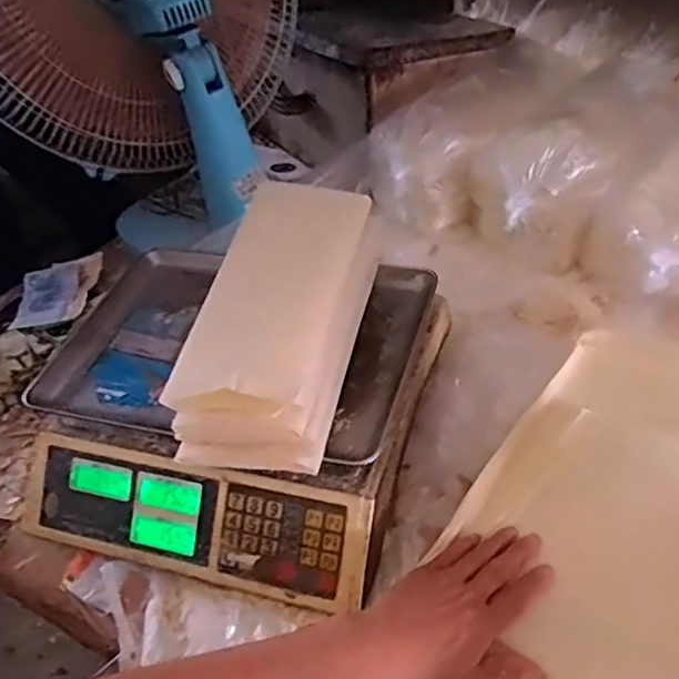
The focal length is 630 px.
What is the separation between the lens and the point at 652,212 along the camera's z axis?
2.092ft

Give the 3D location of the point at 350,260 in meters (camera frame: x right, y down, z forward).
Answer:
(0.010, -0.065, 0.536)

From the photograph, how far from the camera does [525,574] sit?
45.4 cm

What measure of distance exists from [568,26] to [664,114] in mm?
225

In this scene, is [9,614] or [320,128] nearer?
[320,128]

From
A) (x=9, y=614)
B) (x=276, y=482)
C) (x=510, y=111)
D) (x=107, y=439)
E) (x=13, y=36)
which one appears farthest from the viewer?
(x=9, y=614)

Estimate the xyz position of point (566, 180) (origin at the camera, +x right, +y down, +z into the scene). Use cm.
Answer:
(25.2, -17.4, 69.7)

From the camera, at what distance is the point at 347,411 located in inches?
20.67

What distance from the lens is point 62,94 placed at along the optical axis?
80.6cm

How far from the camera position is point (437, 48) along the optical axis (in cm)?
86.4

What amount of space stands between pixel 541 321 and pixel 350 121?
437mm

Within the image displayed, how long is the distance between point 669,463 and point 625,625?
0.125 m

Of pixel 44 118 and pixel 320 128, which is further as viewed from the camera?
pixel 320 128

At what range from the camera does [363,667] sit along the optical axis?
0.373m

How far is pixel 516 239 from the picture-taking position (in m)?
0.774

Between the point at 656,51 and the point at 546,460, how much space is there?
638mm

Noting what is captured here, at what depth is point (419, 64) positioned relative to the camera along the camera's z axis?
0.857 m

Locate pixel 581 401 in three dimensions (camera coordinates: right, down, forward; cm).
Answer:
(21.8, 5.6, 54.8)

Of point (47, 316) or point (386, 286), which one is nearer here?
point (386, 286)

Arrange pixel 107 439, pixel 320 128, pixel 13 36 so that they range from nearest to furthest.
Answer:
pixel 107 439 → pixel 13 36 → pixel 320 128

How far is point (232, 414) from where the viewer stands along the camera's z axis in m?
0.452

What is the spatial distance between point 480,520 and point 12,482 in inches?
19.88

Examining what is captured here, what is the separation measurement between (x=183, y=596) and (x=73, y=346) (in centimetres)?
26.3
